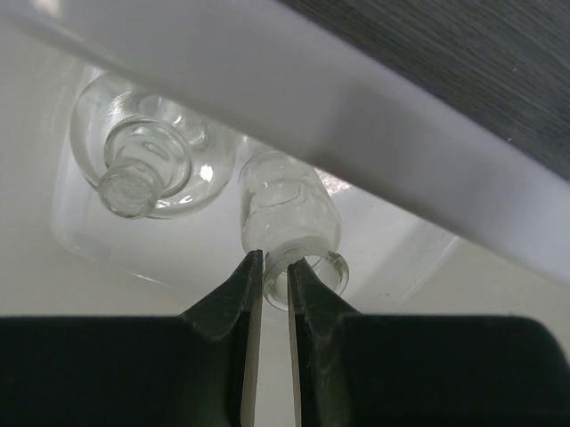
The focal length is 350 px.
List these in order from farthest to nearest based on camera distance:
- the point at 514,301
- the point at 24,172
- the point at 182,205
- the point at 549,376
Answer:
the point at 514,301, the point at 24,172, the point at 182,205, the point at 549,376

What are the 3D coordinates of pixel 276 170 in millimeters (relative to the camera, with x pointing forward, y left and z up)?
(201, 2, 27)

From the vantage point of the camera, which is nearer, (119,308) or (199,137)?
(199,137)

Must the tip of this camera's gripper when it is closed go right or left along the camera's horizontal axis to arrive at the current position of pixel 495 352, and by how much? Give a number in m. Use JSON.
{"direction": "right", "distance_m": 0.022}

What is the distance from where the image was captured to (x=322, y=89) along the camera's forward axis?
18.8cm

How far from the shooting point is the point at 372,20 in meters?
0.192

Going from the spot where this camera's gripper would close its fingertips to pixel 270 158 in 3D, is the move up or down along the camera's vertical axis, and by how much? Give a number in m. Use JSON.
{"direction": "up", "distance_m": 0.052}

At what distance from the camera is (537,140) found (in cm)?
23.6

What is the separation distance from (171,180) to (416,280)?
8.67 inches

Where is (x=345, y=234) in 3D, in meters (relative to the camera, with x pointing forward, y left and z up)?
(0.269, -0.050, -0.013)

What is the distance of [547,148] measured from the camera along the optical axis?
240 millimetres

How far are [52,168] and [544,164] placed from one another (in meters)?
0.338

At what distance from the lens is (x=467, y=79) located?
21.2 centimetres

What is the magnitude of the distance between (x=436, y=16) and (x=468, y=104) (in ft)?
0.191

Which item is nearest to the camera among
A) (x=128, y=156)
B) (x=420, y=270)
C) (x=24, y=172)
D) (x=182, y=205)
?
(x=128, y=156)

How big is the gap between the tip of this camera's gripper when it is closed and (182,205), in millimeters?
78

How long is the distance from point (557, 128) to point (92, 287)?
362 mm

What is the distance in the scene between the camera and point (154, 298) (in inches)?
11.48

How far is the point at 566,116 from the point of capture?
229mm

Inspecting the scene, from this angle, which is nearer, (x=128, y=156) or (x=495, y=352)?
(x=495, y=352)

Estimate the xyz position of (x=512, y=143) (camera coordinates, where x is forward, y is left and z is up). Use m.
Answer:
(0.236, -0.159, 0.051)

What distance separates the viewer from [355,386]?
0.034 meters

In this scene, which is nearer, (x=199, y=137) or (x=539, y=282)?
(x=199, y=137)

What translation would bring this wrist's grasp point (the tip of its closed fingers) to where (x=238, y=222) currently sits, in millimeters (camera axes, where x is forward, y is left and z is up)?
(107, 29, 14)

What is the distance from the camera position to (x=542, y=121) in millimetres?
229

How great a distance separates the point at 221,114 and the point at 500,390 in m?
0.172

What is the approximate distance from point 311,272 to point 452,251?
0.215 m
